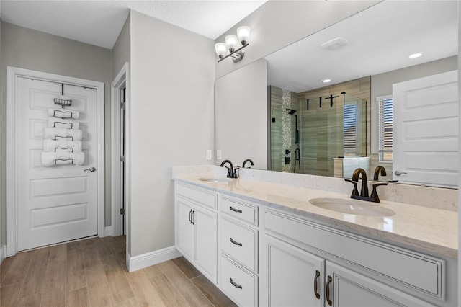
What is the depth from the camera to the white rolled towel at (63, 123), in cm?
269.9
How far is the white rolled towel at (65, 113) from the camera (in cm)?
267.0
